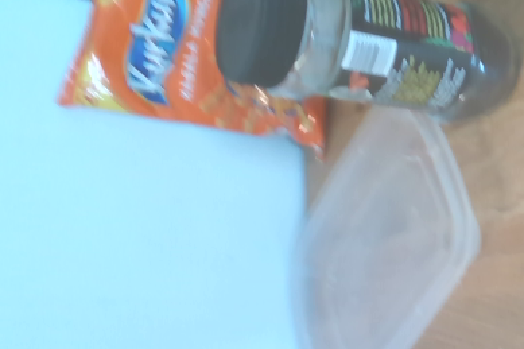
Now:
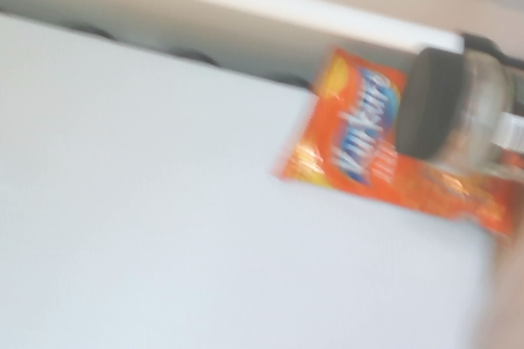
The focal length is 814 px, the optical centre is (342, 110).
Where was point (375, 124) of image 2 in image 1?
[164, 34]
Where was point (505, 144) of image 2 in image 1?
[345, 63]
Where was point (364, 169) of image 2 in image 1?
[159, 87]
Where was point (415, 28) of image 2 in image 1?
out of view
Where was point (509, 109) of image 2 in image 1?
[349, 24]
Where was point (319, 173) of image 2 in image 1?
[108, 95]
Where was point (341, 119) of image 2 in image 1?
[129, 31]
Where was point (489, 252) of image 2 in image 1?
[297, 162]
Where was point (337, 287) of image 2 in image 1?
[140, 219]
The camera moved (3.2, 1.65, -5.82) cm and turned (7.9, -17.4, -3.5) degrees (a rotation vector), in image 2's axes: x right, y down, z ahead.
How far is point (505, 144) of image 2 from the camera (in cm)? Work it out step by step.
Same point in image 1: (345, 63)
Lens distortion: small
With the camera's turn undone = (345, 63) rotated by (-7.9, 17.4, 3.5) degrees = (600, 185)
Parallax in x = 600 - 505 = 95 px
Pixels from centre = 600 - 342 = 258 px
Depth = (focal length * move right - pixels from centre * move ahead) / parallax = (814 * 3.2 - 258 * (-5.82)) / 95 = (2604.8 - (-1501.56)) / 95 = 4106.36 / 95 = 43.2 cm
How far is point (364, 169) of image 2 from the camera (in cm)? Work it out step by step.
Same point in image 1: (159, 87)
Lens distortion: small
With the camera's turn undone = (159, 87) rotated by (-7.9, 17.4, 3.5) degrees = (408, 196)
Parallax in x = 408 - 364 = 44 px
Pixels from centre = 408 - 342 = 66 px
Depth = (focal length * move right - pixels from centre * move ahead) / parallax = (814 * 3.2 - 66 * (-5.82)) / 44 = (2604.8 - (-384.12)) / 44 = 2988.92 / 44 = 67.9 cm
